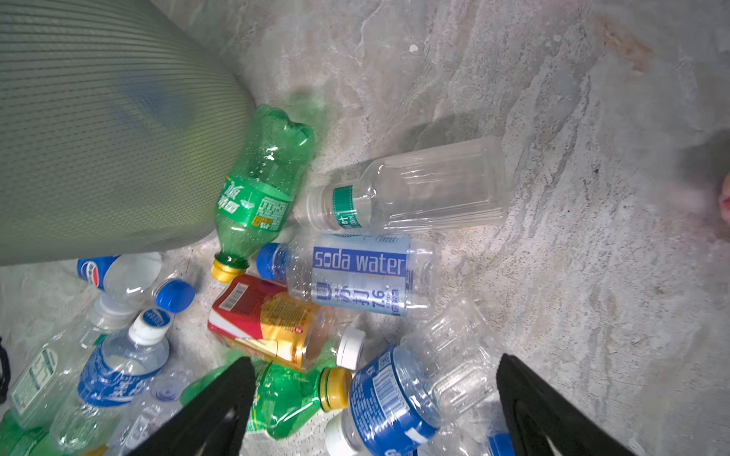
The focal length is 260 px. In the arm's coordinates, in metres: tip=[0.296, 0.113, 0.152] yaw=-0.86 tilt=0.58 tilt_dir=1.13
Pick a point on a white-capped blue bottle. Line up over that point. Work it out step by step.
White-capped blue bottle: at (387, 394)
Spot straight below the gripper: (407, 306)
Error right in the image ≈ -0.015 m
Error up in the image ≈ -0.059 m
Image right, in the arm's axes = (cos(yaw), sin(yaw)) = (cos(-0.86), sin(-0.86)) = (0.652, -0.758)
Image up, in the arm's axes = (-sin(yaw), cos(yaw)) = (0.758, 0.652)
Move = error right · image right + error up · image up = -0.015 · (0.652, -0.758) + (-0.059) · (0.758, 0.652) = (-0.055, -0.027) m
Goal = tip + move = (0.296, 0.113) + (-0.055, -0.027) = (0.241, 0.086) m
Distance to move = √((-0.055)² + (-0.027)²) = 0.061 m
Already lined up (within 0.02 m)? 0.061 ≥ 0.02, so no
